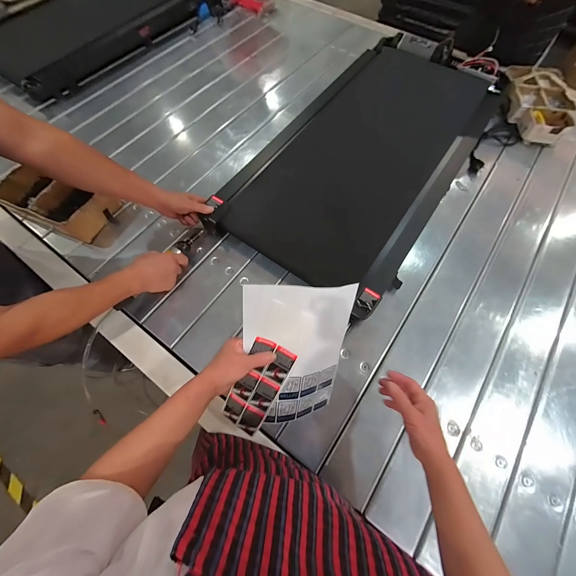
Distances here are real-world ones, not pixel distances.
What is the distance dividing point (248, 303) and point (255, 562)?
0.26 meters

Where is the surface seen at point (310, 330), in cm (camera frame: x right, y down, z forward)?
(3.4, 6.4, 38.9)

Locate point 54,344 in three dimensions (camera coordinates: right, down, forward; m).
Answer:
(-0.646, 0.157, 0.711)

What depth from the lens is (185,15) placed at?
1176 mm

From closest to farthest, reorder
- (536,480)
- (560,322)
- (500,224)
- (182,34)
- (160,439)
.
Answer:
(160,439), (536,480), (560,322), (500,224), (182,34)

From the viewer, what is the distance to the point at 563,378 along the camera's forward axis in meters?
0.57

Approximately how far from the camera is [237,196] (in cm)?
70.3

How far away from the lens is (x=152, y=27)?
1.11m

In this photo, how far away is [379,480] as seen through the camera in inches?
19.36

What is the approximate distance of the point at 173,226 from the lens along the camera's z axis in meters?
0.73

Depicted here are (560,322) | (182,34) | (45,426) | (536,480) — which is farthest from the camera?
(45,426)

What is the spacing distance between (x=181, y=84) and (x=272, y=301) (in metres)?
1.12

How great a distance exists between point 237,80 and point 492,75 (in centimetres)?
94.5

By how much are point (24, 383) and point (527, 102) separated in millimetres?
2523

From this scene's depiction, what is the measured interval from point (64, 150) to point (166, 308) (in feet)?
1.29

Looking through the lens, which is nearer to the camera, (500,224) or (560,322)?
(560,322)

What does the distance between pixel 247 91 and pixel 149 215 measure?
73.1 centimetres

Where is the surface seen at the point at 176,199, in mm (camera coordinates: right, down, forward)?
(-270, -214, 621)

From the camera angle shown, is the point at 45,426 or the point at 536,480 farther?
the point at 45,426

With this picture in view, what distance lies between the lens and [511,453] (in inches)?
20.00

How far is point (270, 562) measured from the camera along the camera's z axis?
17.5 centimetres

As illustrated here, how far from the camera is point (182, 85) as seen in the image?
1022 mm

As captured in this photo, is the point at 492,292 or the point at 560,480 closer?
the point at 560,480
